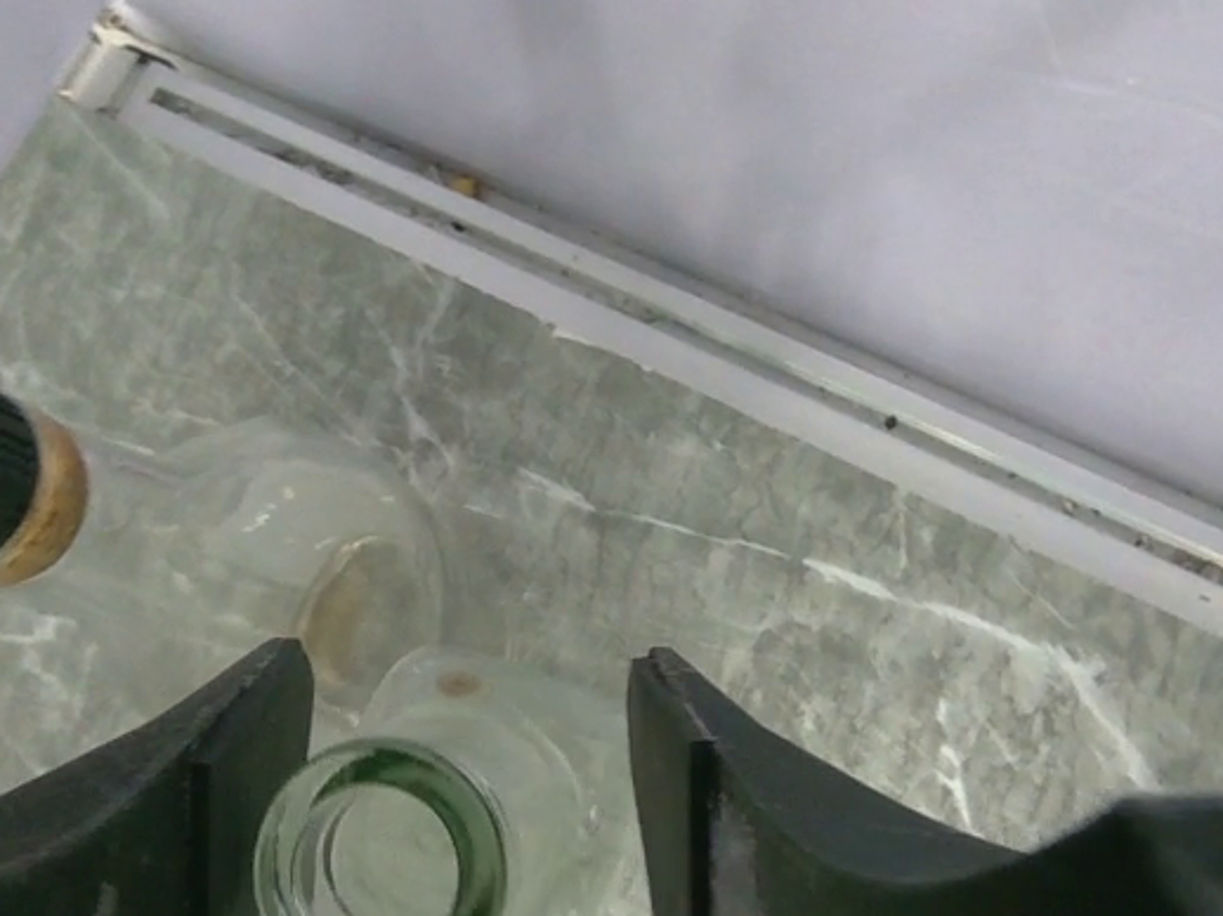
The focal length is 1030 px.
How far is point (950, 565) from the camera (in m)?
0.357
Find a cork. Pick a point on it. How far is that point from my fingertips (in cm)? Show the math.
Where the fingertips would meet: pixel (469, 674), depth ≈ 14.9 cm
Cork: pixel (55, 513), depth ≈ 15.4 cm
Ahead = object depth − fingertip depth = 15.4 − 14.9 = 0.5 cm
Right of the fingertips ≈ -6.3 cm
Down from the fingertips ≈ -2.3 cm
Straight-line distance = √(ahead² + right² + down²) = √(0.5² + (-6.3)² + (-2.3)²) = 6.7 cm
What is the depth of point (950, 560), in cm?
35.7
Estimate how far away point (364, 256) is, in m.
0.422
